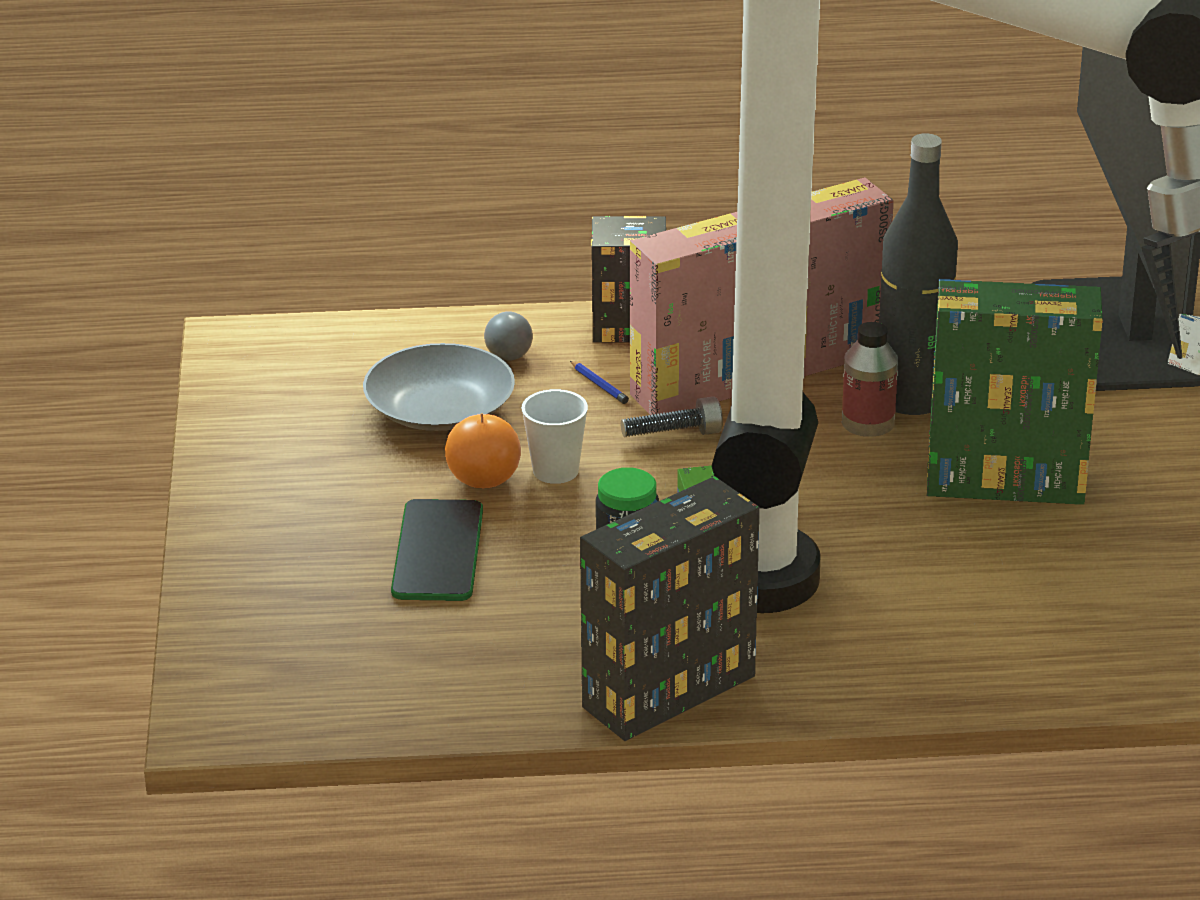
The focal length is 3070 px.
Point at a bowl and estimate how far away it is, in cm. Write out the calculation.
Pixel: (438, 385)
Endpoints: (363, 387), (513, 387)
Size in pixels = 513 - 363 = 150 px
Physical size: about 15.6 cm
Depth = focal length * physical size / size in pixels = 3070 * 15.6 / 150 = 319.3 cm
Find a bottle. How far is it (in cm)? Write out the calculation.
Pixel: (870, 383)
Endpoints: (867, 436), (873, 322)
Size in pixels = sqrt((873 - 867)^2 + (436 - 322)^2) = 114 px
Physical size: about 12.1 cm
Depth = focal length * physical size / size in pixels = 3070 * 12.1 / 114 = 325.9 cm
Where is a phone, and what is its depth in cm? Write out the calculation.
Pixel: (437, 550)
Endpoints: (398, 544), (477, 555)
Size in pixels = sqrt((477 - 398)^2 + (555 - 544)^2) = 80 px
Physical size: about 7.8 cm
Depth = focal length * physical size / size in pixels = 3070 * 7.8 / 80 = 299.3 cm
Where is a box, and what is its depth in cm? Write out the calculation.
Pixel: (668, 607)
Endpoints: (670, 496), (670, 718)
Size in pixels = 718 - 496 = 222 px
Physical size: about 20.6 cm
Depth = focal length * physical size / size in pixels = 3070 * 20.6 / 222 = 284.9 cm
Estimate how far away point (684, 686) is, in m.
2.764
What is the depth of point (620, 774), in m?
3.709
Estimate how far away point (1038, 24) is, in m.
2.569
